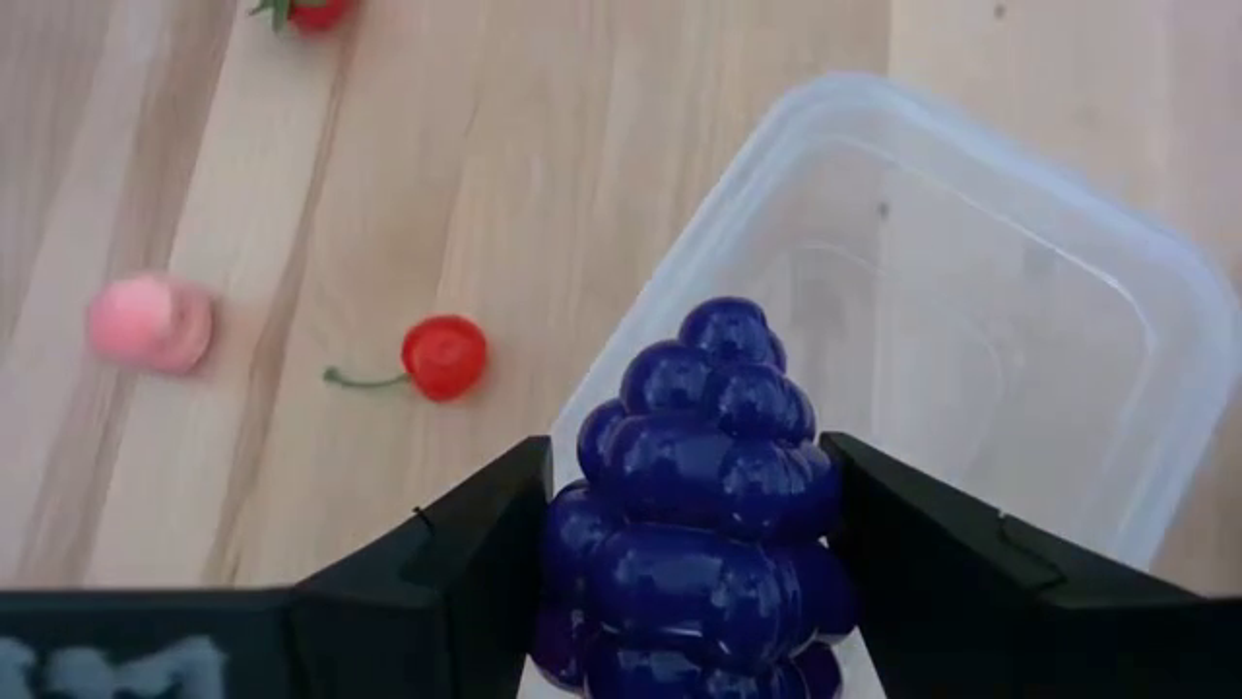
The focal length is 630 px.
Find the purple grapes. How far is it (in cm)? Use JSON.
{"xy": [693, 507], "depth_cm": 8.0}
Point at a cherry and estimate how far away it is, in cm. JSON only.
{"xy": [445, 358], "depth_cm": 18.2}
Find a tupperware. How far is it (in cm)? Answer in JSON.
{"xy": [1010, 292], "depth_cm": 19.9}
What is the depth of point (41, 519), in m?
0.197
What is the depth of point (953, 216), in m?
0.204
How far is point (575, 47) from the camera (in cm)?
22.1
